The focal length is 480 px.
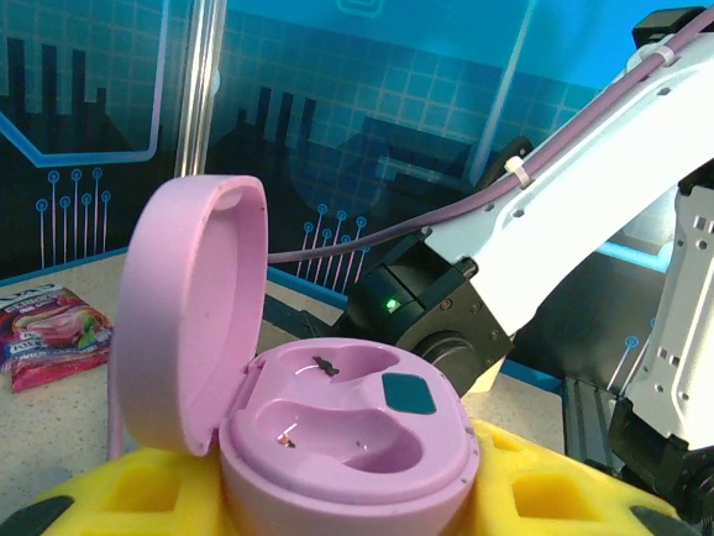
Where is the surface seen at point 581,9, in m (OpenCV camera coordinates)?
(0.292, -0.337, 0.634)

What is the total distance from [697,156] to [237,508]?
281 millimetres

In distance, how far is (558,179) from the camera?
0.244 m

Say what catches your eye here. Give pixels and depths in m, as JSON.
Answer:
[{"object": "case", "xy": [348, 442], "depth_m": 0.077}]

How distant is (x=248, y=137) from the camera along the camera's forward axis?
850 millimetres

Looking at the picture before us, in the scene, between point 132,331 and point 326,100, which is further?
point 326,100

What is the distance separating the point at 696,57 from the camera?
0.245 meters

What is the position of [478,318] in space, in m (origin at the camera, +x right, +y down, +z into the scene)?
(0.061, 0.025, 0.243)

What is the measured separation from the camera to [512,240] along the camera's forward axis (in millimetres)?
240

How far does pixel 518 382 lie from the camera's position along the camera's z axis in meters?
0.692

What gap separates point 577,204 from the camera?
0.244 metres

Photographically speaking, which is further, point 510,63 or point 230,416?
point 510,63

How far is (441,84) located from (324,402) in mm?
712

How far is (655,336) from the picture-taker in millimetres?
378

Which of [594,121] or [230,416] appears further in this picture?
[594,121]

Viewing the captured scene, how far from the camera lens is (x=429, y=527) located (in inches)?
2.60

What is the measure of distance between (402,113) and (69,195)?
513mm

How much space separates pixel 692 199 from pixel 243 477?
36.1cm
